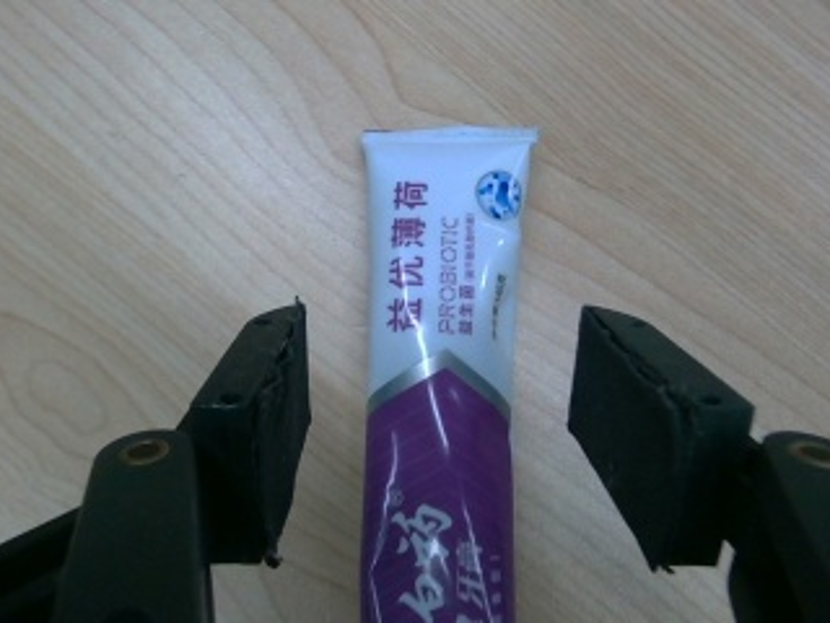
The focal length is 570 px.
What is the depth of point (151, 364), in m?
0.147
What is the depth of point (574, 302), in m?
0.152
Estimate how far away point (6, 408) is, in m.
0.145
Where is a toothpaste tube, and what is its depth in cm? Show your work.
Pixel: (450, 172)
Edge pixels: (373, 374), (513, 375)
Apparent size = √((513 - 373)² + (375 - 374)²) = 140 px
Real size ≈ 3.4 cm
Distance from the camera = focal length × real size / apparent size = 570 × 3.4 / 140 = 13.8 cm
